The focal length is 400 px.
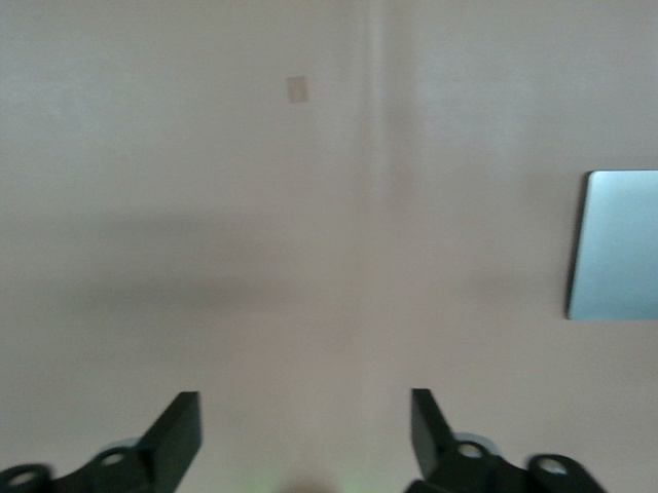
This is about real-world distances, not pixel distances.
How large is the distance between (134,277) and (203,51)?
0.989 feet

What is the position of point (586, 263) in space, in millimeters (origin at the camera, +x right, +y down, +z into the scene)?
(350, 17, 545)

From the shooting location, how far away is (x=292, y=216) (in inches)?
20.41

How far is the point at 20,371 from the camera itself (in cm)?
56.2

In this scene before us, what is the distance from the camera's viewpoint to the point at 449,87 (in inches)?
19.08

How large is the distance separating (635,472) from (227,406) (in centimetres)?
66.2

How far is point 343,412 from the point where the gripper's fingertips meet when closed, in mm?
470

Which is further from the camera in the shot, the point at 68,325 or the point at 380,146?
the point at 68,325

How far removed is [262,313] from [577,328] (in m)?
0.453

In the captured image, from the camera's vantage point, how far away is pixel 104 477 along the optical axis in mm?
99

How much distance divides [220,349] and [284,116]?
1.082 ft

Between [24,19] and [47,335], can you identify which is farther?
[47,335]

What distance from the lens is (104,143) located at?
1.601ft

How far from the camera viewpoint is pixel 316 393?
58.7 centimetres

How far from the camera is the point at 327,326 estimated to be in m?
0.560

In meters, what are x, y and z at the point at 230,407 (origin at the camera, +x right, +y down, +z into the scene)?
(-0.150, 0.232, 0.588)

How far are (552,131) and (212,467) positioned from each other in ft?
2.249

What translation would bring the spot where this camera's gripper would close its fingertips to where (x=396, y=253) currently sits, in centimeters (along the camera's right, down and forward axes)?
(9.6, -5.9, 37.2)

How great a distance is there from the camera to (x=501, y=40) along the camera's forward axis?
0.473 metres

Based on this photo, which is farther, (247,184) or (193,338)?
(193,338)

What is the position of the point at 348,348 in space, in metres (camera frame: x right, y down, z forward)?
(0.023, 0.140, 0.570)

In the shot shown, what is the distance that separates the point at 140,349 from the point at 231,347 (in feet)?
0.424

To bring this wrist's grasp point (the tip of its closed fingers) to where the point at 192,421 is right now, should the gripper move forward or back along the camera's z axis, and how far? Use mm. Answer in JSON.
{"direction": "back", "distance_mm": 18}

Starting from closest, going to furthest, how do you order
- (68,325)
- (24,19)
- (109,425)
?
(24,19), (68,325), (109,425)

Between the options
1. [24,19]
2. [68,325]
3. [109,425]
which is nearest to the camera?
[24,19]

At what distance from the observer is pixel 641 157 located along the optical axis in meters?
0.514

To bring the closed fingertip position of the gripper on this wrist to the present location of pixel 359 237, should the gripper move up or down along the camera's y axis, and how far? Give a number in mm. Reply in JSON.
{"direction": "up", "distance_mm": 80}
